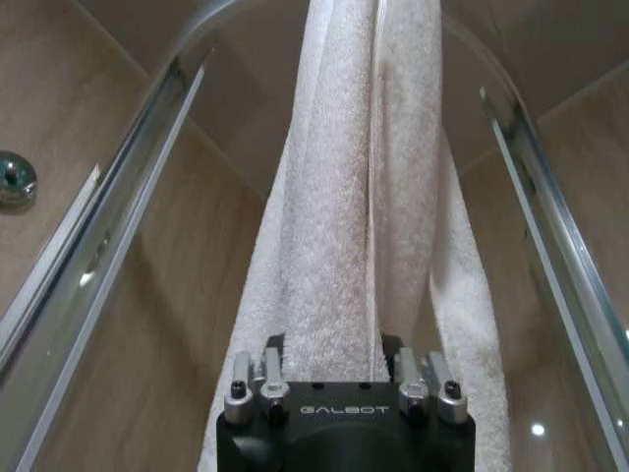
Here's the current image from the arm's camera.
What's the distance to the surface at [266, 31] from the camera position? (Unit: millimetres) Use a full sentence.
From where the picture was taken, the surface at [266, 31] is about 911 millimeters away.

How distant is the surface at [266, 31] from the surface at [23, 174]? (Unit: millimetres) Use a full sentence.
The surface at [23, 174] and the surface at [266, 31] sit about 631 millimeters from each other.

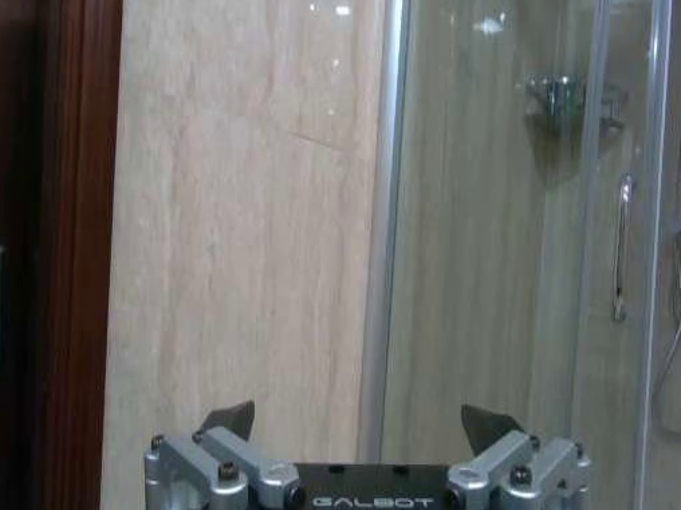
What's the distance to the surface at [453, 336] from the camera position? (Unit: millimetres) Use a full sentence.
From where the picture was taken, the surface at [453, 336] is about 756 millimeters away.

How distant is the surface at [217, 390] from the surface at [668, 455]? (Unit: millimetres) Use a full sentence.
The surface at [668, 455] and the surface at [217, 390] sit about 1223 millimeters from each other.

